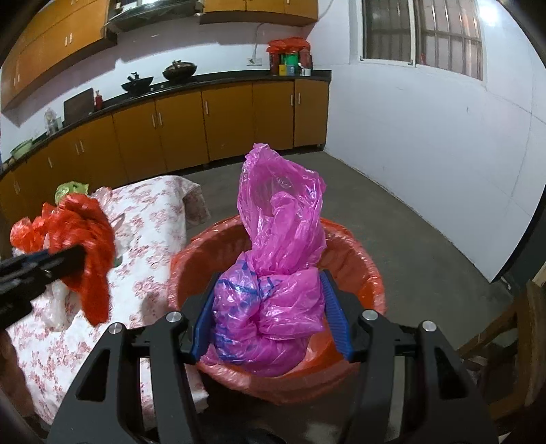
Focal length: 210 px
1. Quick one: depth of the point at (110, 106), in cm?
roughly 107.5 centimetres
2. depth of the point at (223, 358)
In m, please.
roughly 0.078 metres
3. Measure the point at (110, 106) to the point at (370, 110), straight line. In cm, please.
roughly 203.1 centimetres
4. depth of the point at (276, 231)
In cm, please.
roughly 11.2 centimetres
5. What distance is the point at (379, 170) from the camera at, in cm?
roughly 145.6 centimetres
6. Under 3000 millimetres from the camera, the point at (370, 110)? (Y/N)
Y
